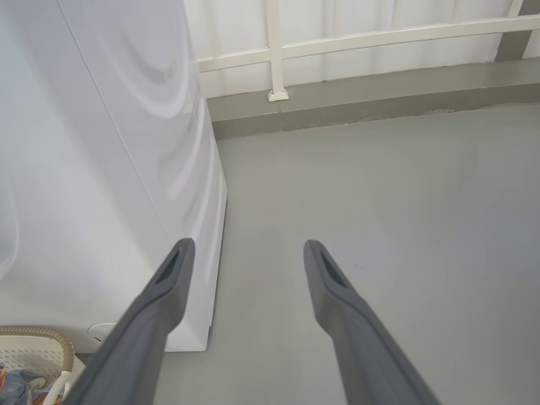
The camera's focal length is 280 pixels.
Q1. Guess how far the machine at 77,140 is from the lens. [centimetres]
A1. That's 17.6 centimetres.

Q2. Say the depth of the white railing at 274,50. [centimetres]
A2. It's 89.5 centimetres away.

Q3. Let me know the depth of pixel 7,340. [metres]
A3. The camera is 0.342 metres from pixel 7,340.

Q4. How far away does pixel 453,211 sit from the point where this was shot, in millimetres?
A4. 603 millimetres from the camera.

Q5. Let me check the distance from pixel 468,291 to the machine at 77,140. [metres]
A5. Close to 0.565 metres.

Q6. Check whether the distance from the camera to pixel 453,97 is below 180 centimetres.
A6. Yes.

